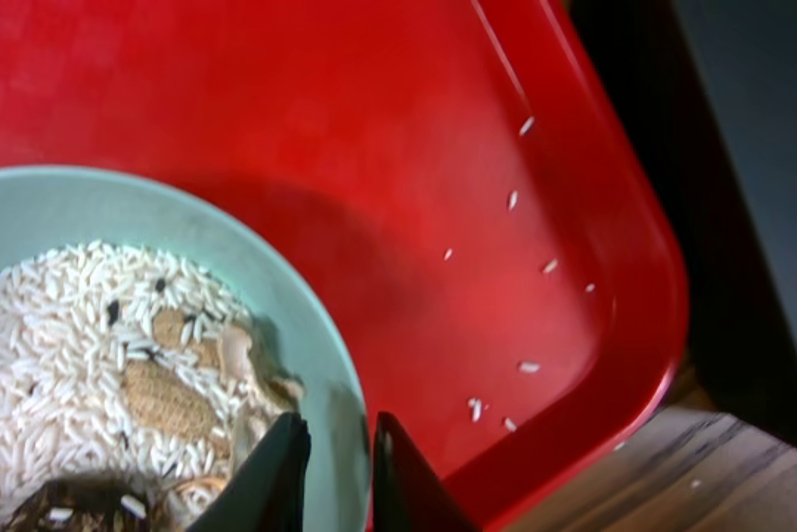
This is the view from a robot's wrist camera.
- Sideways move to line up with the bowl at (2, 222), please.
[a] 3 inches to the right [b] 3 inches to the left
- b
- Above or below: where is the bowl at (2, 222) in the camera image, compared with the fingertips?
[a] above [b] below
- a
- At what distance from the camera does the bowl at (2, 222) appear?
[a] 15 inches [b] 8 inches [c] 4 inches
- c
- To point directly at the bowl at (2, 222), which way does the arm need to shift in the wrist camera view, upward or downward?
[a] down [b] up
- b
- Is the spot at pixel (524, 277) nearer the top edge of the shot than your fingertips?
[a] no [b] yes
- b
